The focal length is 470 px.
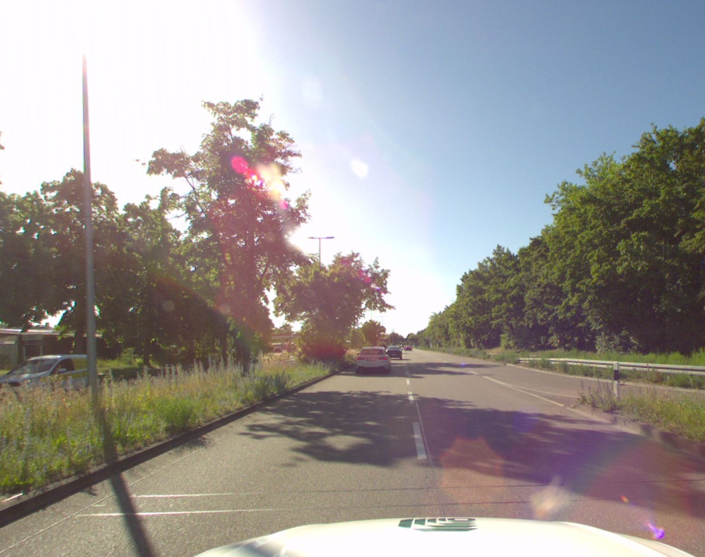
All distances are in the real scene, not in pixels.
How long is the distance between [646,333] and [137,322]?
43.1 meters

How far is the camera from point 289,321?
3435cm

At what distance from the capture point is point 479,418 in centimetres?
889

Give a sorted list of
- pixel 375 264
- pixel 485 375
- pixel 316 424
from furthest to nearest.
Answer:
pixel 375 264 > pixel 485 375 > pixel 316 424

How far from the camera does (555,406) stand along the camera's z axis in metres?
10.2

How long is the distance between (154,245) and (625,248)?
1732 inches

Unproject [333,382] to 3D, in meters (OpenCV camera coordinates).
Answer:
(-0.69, 4.22, 19.21)

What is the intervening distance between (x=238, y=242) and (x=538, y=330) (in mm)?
32431

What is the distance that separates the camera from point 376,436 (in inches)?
297

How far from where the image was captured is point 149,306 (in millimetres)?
48550

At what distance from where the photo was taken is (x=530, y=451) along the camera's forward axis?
6.03m

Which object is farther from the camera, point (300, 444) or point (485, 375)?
point (485, 375)

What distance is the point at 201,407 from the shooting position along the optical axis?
855 centimetres

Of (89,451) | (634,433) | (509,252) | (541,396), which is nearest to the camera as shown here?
(89,451)

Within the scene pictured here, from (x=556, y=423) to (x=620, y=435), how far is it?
1.42 m

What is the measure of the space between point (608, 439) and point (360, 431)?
4106mm

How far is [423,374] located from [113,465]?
62.3 ft

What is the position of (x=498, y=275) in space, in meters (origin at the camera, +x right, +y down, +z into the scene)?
(15.99, -0.39, 49.53)

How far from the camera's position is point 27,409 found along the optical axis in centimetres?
772

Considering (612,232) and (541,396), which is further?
(612,232)

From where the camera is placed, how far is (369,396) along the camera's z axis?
44.4 ft

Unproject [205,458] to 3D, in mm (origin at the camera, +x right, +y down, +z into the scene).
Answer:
(-1947, 2434, 6553)

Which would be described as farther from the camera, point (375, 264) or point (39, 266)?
point (375, 264)
